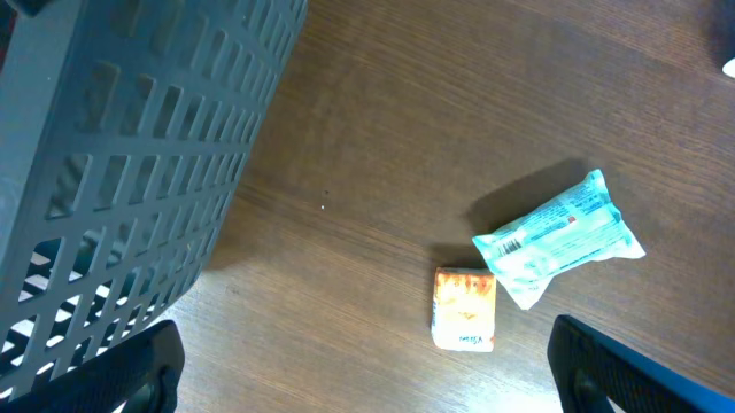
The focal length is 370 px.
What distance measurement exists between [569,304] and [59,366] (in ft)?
1.29

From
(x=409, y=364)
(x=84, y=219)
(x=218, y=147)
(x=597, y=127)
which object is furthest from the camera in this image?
(x=409, y=364)

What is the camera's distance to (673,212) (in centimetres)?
34.5

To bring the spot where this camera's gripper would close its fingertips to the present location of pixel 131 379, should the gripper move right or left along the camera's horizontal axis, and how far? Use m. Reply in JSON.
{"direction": "left", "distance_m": 0.049}

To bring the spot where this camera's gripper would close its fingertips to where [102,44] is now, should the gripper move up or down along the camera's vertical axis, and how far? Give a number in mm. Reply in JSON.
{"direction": "up", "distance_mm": 88}

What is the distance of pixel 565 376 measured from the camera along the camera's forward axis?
0.09 m

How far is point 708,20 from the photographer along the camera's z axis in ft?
1.07

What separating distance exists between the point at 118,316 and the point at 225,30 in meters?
0.18

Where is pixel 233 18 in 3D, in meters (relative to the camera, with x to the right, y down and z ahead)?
(-0.073, -0.103, 0.201)

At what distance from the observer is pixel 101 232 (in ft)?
0.58

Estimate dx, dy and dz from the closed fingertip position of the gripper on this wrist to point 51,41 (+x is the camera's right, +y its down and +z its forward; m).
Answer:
(-0.092, -0.082, 0.013)

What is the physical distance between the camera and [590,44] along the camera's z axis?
1.106ft

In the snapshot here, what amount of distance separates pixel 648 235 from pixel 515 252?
0.14 metres

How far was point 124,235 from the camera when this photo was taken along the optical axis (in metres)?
0.20

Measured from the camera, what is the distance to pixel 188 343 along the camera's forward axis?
40.1cm

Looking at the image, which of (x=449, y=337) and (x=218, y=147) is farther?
(x=449, y=337)

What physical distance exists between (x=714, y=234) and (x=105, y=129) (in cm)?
47.3

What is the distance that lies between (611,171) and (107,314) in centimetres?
41.3

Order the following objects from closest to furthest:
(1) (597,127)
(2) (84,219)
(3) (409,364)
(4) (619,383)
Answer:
(4) (619,383)
(2) (84,219)
(1) (597,127)
(3) (409,364)

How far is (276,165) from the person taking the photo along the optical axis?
1.223ft

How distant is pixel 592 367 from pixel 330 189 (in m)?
0.31

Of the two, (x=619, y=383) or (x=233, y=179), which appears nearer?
(x=619, y=383)

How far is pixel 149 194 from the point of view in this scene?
0.20 meters

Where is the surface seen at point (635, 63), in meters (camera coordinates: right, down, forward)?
(0.243, -0.131, 0.336)

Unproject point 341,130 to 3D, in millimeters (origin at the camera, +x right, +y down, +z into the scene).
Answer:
(-27, -76, 364)

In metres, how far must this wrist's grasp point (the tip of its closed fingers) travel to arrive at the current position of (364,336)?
0.30
